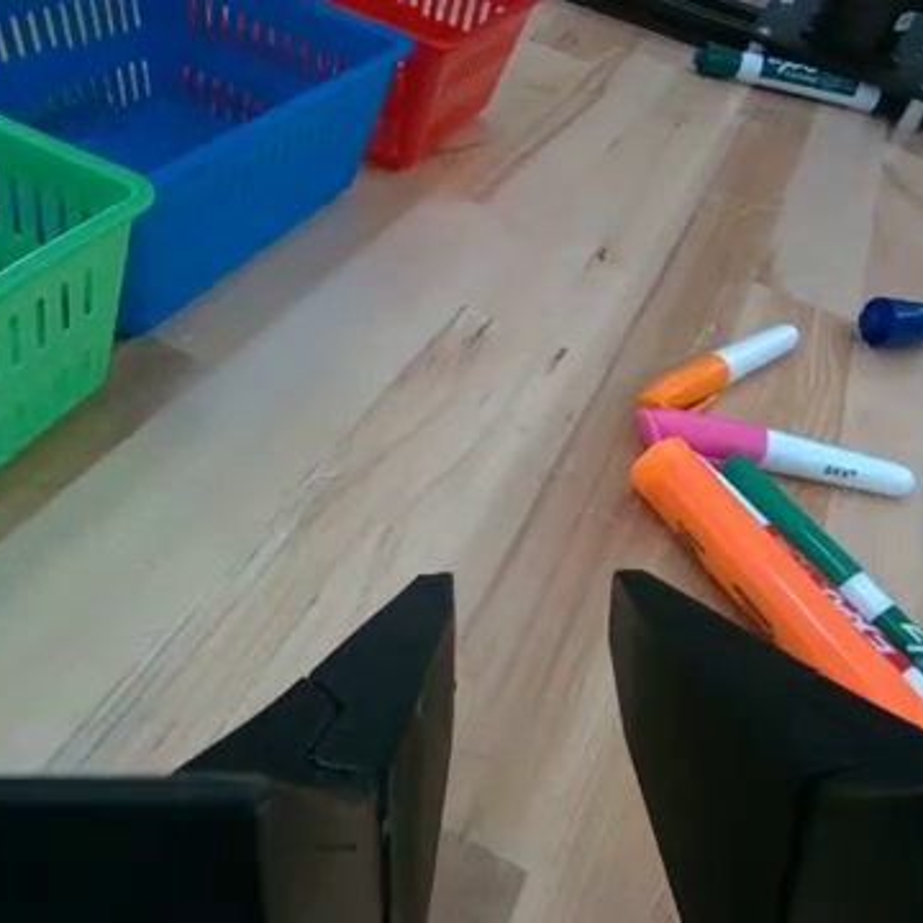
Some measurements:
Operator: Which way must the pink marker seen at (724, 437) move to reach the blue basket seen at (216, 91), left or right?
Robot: Left.
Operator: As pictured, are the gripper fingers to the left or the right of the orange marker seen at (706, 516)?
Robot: Left.
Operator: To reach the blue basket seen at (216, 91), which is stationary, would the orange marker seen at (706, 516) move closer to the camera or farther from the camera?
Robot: Farther.
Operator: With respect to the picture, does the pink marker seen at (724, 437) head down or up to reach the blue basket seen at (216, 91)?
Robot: Up.
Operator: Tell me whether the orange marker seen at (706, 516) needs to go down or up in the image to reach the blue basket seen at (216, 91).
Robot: Up.
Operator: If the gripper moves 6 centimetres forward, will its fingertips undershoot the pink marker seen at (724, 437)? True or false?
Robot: True.
